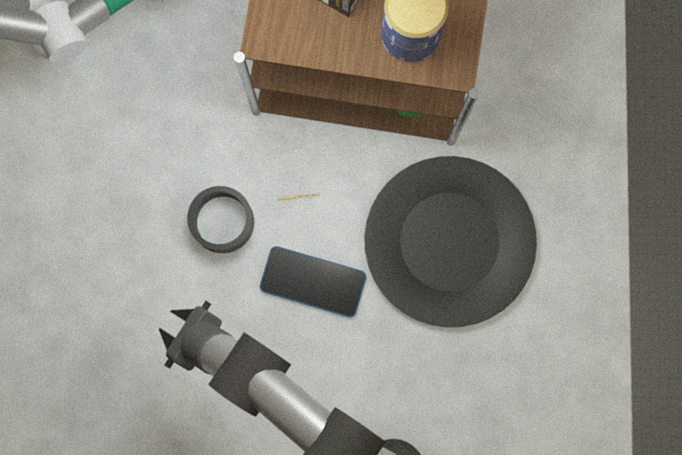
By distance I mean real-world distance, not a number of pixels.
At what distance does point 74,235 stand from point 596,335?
2.555 feet

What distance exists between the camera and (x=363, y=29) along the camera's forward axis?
4.588ft

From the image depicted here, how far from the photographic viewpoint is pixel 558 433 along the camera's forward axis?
162.1cm

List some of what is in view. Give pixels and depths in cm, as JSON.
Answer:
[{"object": "plate", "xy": [450, 242], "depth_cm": 165.3}, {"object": "can", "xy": [413, 28], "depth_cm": 128.5}]

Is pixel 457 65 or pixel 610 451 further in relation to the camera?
pixel 610 451

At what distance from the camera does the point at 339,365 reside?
1.63m

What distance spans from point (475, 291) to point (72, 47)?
26.09 inches

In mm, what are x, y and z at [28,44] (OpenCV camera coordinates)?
(-472, -276, 1696)

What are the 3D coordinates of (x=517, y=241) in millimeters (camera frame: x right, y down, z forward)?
(259, 20, 1646)

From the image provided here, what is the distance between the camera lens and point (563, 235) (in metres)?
1.66

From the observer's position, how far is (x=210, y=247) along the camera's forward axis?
5.274 feet

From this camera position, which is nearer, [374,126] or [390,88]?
[390,88]

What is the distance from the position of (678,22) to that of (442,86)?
4.707ft

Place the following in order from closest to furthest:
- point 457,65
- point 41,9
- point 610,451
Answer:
point 457,65 → point 41,9 → point 610,451

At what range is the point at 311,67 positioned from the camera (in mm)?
1392

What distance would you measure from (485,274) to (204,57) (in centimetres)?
53.1

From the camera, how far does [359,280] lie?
1.64 metres

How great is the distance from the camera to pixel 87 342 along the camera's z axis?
1.64 metres
